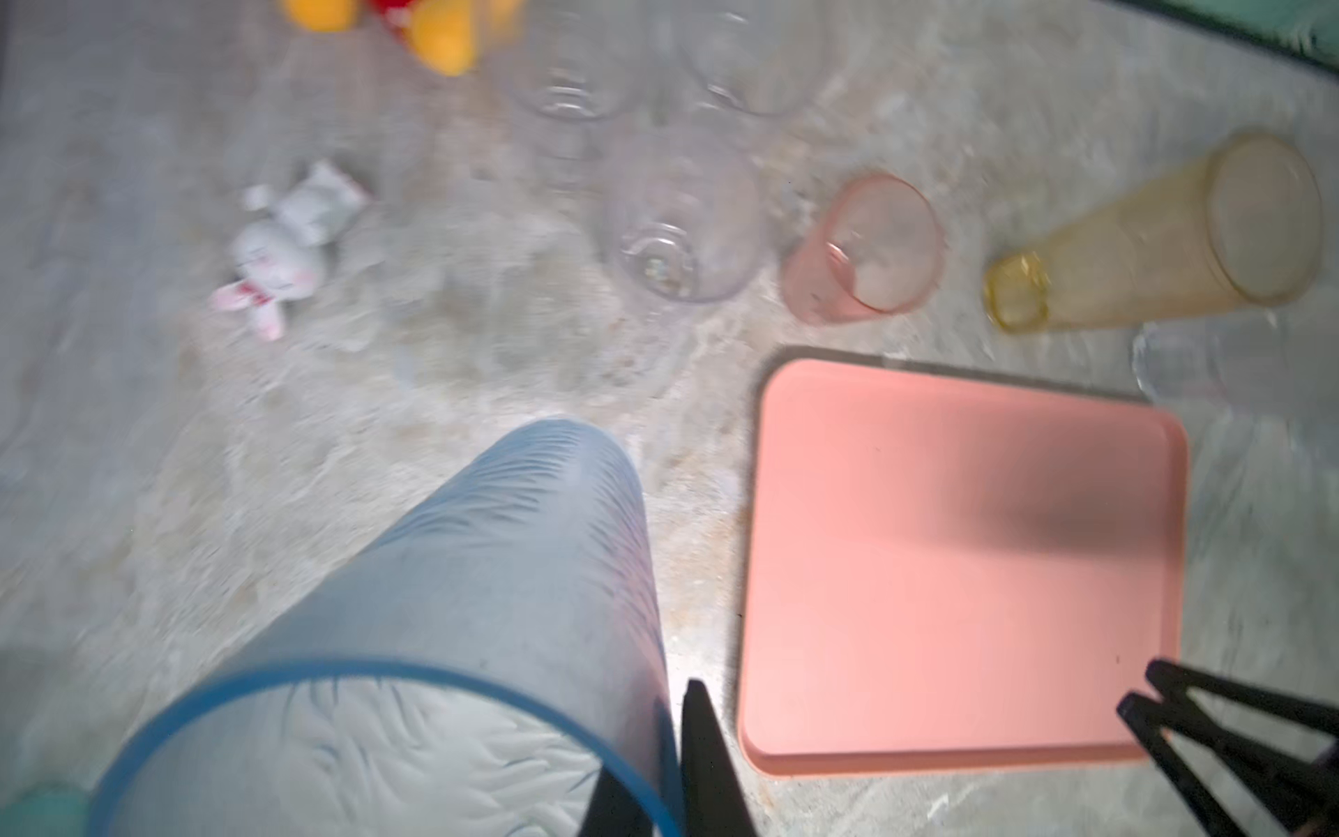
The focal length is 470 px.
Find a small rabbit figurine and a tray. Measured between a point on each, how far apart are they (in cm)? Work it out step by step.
Small rabbit figurine: pixel (281, 259), depth ≈ 24.9 cm
Tray: pixel (969, 545), depth ≈ 36.2 cm
Difference in the image plane ≈ 47.0 cm
Depth difference = 36.2 − 24.9 = 11.3 cm
Distance = √(difference in the image plane² + depth difference²) = √(47.0² + 11.3²) = 48.3 cm
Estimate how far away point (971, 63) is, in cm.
37.2
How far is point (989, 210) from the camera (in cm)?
37.5
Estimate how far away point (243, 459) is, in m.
0.27
